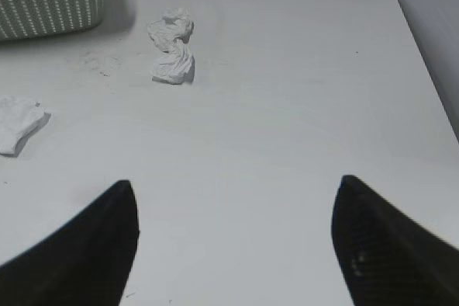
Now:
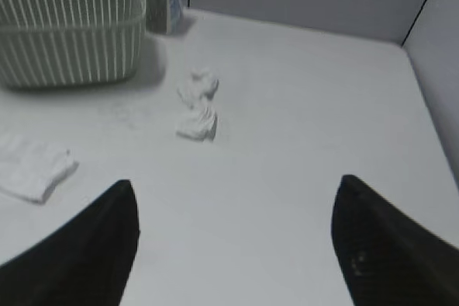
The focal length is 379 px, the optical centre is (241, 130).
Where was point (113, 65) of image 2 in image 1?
[77, 11]
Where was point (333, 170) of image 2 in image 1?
[316, 105]
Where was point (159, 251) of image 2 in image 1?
[142, 195]
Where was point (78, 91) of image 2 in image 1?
[43, 42]
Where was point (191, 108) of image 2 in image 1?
[166, 52]
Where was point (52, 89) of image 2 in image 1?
[14, 42]
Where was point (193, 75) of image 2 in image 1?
[165, 19]
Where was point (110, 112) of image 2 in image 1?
[79, 61]
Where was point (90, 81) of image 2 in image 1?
[54, 31]
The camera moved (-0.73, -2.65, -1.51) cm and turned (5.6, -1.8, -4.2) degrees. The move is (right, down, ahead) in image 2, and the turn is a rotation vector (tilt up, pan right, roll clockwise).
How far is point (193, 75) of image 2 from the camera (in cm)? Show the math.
Match in image 1: (165, 19)
Lens distortion: small
With the camera's turn undone = (165, 19) rotated by (-5.6, 1.8, 4.2) degrees = (186, 54)
Disparity in y = 54 − 75 = -21 px
Pixels from centre = 54 − 130 = -76 px
Depth = (focal length × move down − pixels from centre × move ahead) / disparity = (379 × (-2.65) − (-76) × (-1.51)) / (-21) = (-1004.35 − 114.76) / (-21) = -1119.11 / (-21) = 53.3 cm
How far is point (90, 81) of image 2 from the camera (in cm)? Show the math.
Match in image 1: (54, 31)
Lens distortion: small
With the camera's turn undone = (54, 31) rotated by (-5.6, 1.8, 4.2) degrees = (79, 58)
Disparity in y = 58 − 81 = -23 px
Pixels from centre = 58 − 130 = -72 px
Depth = (focal length × move down − pixels from centre × move ahead) / disparity = (379 × (-2.65) − (-72) × (-1.51)) / (-23) = (-1004.35 − 108.72) / (-23) = -1113.07 / (-23) = 48.4 cm
